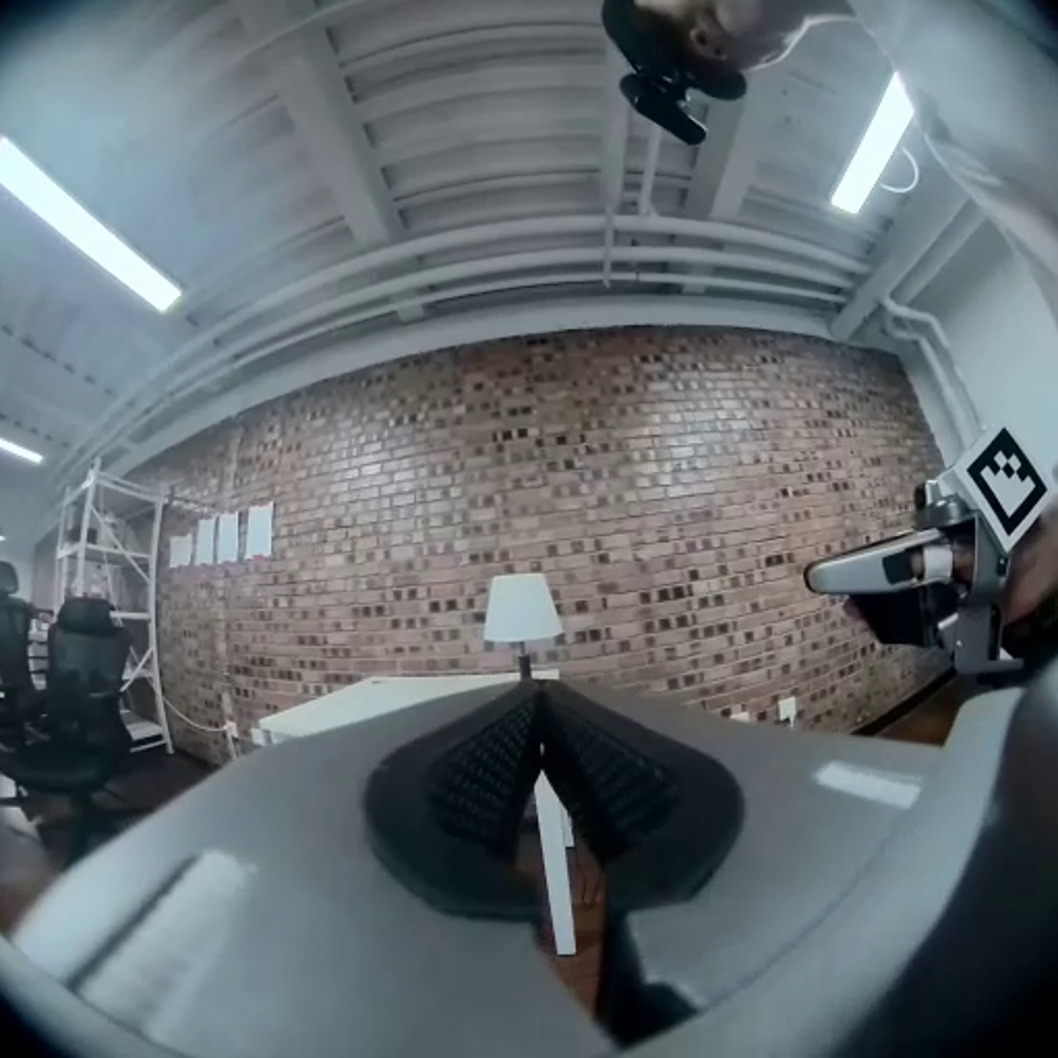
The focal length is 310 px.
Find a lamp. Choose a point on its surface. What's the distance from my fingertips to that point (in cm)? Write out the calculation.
Where the fingertips would meet: pixel (559, 668), depth ~ 11.0 cm
Lamp: pixel (522, 613), depth ~ 77.0 cm
Forward = object depth - fingertip depth = 77.0 - 11.0 = 66.0 cm
Right of the fingertips ~ -4.5 cm
Down from the fingertips ~ 17.0 cm
Total distance = sqrt(forward**2 + right**2 + down**2) = sqrt(66.0**2 + (-4.5)**2 + 17.0**2) = 68.3 cm
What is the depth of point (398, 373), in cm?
152.0
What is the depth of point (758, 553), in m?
1.216
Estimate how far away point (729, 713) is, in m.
1.081
